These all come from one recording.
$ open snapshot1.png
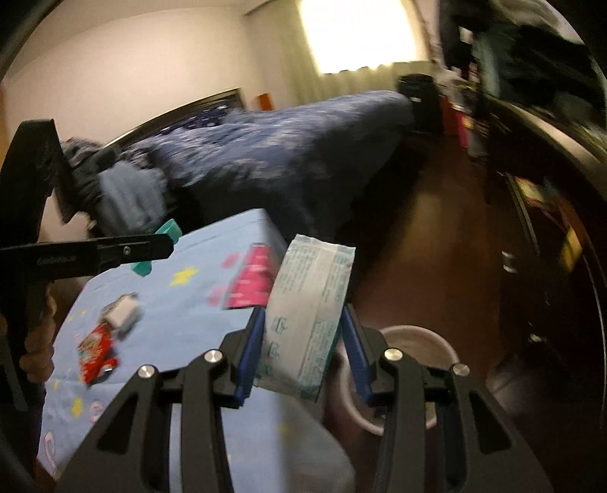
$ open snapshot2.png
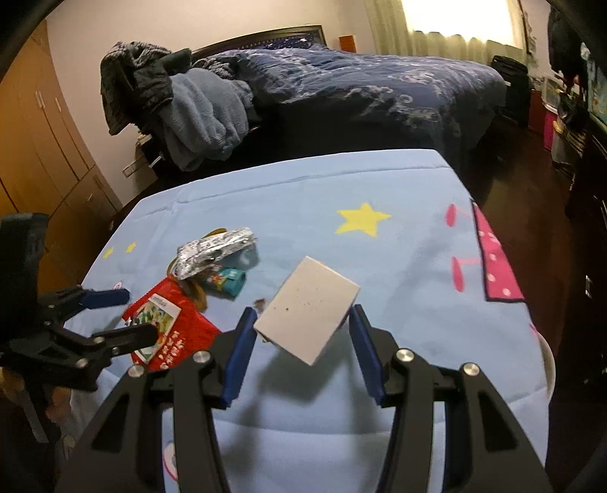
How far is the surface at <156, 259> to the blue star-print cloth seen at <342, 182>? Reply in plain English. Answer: Around 24.1 cm.
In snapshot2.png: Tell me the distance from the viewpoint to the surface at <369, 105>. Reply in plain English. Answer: 44.8 cm.
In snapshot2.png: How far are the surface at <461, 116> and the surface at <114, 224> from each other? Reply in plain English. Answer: Roughly 181.6 cm in a straight line.
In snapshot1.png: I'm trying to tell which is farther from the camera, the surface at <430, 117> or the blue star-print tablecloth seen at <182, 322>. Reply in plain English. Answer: The farther one is the surface at <430, 117>.
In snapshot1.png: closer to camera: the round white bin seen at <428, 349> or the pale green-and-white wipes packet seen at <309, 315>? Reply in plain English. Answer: It's the pale green-and-white wipes packet.
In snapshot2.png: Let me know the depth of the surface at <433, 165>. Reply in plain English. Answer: It's roughly 24.7 cm from the lens.
